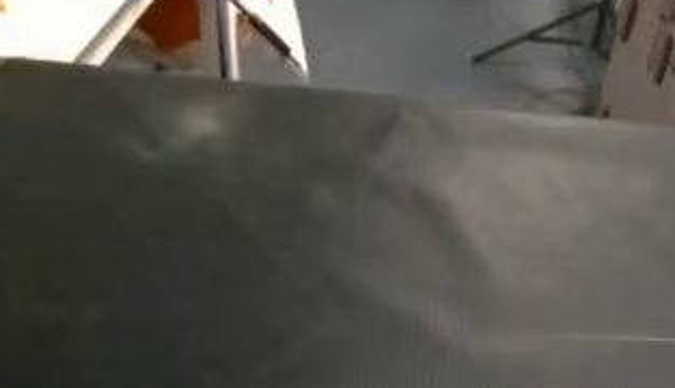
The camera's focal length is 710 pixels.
<question>Judging from the image, how far is the spot at pixel column 546, row 184 from the spot at pixel column 475, row 16 in centimetres? Answer in JSON.</question>
<answer>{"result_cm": 233.4}</answer>
<question>the spot at pixel column 546, row 184 or the spot at pixel column 417, row 39 nearer to camera
Answer in JSON.</question>
<answer>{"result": "spot at pixel column 546, row 184"}</answer>
<question>What distance is there between the spot at pixel column 26, row 130 and the spot at pixel column 240, row 98 in centimetres? Answer in JSON.</question>
<answer>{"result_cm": 10.0}</answer>
<question>For the log: distance between the spot at pixel column 203, row 300 and the spot at pixel column 285, row 214 in centimetres? Answer in JSON.</question>
<answer>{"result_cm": 5.8}</answer>
<question>is the spot at pixel column 285, row 214 nearer to camera compared to the spot at pixel column 203, row 300
Answer in JSON.</question>
<answer>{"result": false}</answer>
<question>Compute the depth of the spot at pixel column 240, row 98 in camera coordinates. Measure in centimetres. Answer in JSON.</question>
<answer>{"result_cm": 38.5}</answer>
